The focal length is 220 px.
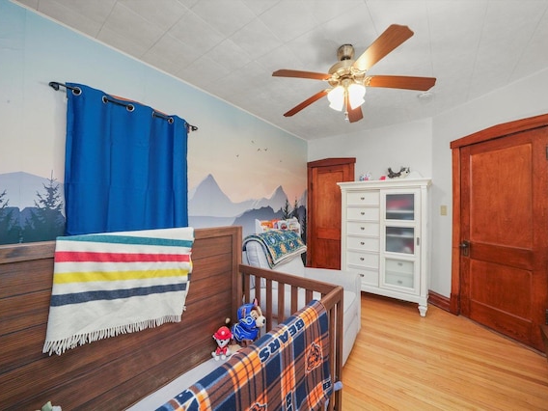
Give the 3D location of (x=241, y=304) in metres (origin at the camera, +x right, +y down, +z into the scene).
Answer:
(-0.22, 0.69, 1.53)

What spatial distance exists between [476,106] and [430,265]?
190cm

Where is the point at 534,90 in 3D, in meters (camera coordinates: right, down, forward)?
(2.27, -1.01, 1.83)

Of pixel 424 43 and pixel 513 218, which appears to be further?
pixel 513 218

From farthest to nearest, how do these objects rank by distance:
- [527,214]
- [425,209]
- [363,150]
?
[363,150], [425,209], [527,214]

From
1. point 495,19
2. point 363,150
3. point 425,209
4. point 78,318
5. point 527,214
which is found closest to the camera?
point 78,318

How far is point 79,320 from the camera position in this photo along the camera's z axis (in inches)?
34.6

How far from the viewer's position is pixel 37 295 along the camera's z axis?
834mm

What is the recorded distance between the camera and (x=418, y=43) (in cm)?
148

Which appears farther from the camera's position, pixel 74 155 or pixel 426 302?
pixel 426 302

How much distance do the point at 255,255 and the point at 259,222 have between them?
0.78m

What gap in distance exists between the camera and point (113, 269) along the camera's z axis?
0.95 meters

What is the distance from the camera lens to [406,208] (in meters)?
2.57

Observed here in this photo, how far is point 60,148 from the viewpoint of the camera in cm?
140

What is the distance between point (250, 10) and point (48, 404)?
200 centimetres

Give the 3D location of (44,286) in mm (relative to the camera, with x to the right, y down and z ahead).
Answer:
(-868, 306, 849)

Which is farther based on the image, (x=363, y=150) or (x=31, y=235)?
(x=363, y=150)

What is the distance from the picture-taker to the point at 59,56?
1.40m

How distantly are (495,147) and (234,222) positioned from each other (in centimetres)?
282

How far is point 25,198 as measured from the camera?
51.3 inches

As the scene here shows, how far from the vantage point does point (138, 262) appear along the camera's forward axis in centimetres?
102

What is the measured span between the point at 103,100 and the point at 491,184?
11.4 feet

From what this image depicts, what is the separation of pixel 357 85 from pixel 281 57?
2.14 feet
